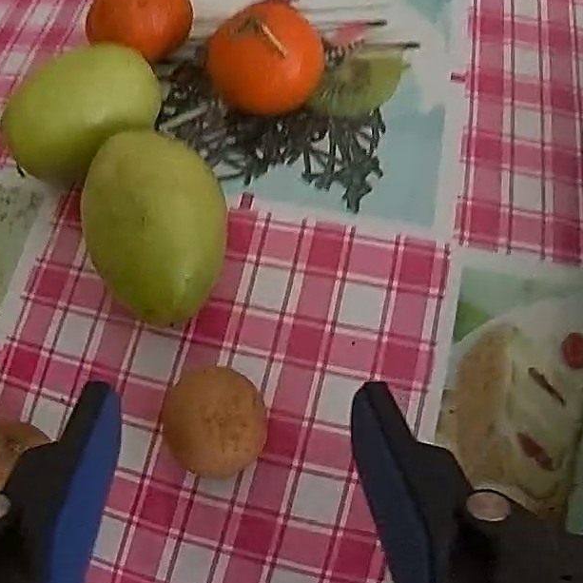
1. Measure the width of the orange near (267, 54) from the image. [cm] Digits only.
3.5
